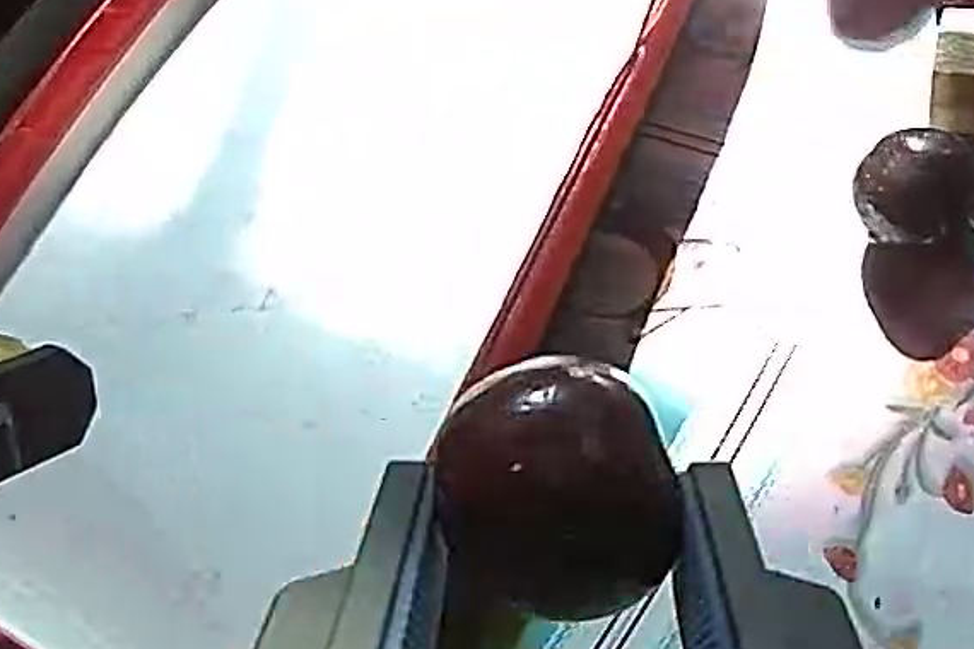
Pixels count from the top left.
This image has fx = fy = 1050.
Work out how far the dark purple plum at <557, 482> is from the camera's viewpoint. 0.110 m
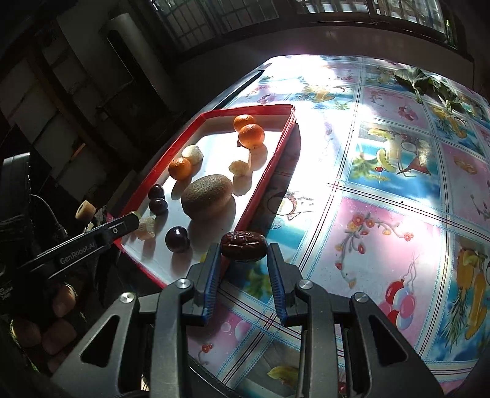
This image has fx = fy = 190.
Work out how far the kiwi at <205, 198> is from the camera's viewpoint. 0.192 m
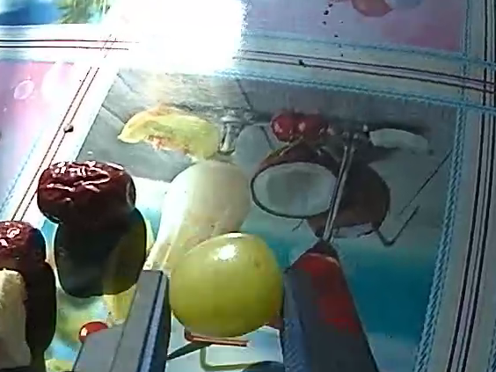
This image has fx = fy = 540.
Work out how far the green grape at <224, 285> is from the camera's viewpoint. 0.110 m
